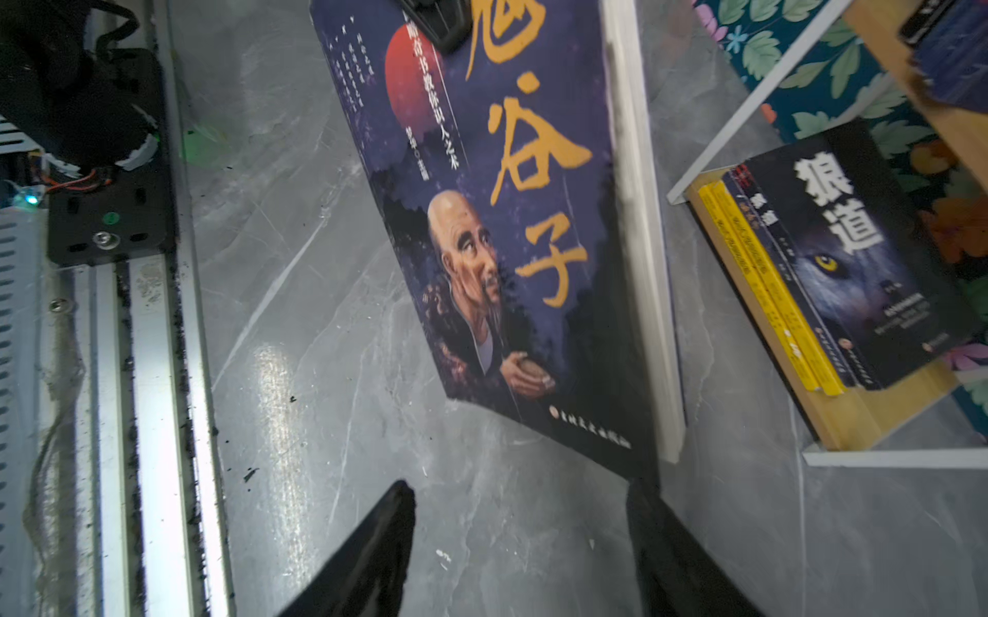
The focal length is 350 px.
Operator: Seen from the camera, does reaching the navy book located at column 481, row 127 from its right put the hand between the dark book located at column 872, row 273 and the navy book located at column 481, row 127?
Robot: Yes
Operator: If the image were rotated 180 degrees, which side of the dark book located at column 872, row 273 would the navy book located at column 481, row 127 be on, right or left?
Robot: Right
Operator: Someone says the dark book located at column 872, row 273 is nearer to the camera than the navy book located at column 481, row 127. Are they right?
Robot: No
